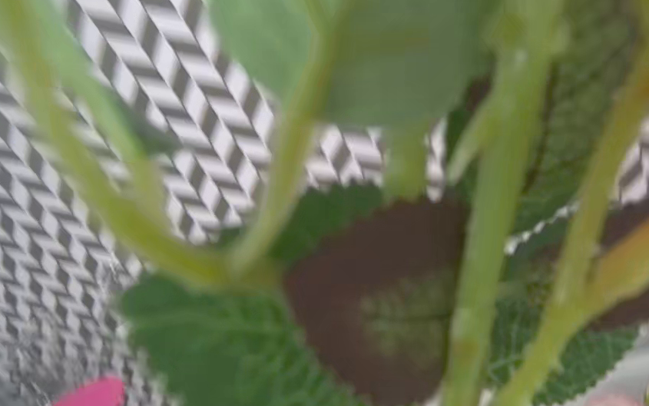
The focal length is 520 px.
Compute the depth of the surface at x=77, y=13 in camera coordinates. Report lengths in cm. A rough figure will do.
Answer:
47 cm.
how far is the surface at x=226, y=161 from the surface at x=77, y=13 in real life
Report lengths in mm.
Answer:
168 mm.
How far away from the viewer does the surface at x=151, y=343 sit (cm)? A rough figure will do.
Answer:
7 cm.
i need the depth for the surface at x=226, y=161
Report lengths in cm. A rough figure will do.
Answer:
52 cm.
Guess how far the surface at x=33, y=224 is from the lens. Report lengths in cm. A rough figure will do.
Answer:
61 cm.
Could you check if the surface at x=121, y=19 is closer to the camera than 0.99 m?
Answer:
Yep.
